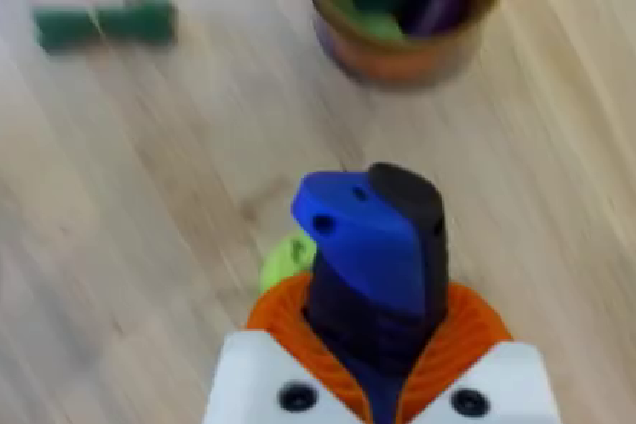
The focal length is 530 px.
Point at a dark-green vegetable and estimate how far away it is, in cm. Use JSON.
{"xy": [104, 23], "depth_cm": 40.9}
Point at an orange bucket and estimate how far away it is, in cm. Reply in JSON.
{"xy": [396, 49], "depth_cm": 39.7}
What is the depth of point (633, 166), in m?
0.495
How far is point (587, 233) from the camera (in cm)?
48.6
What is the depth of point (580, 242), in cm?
48.5
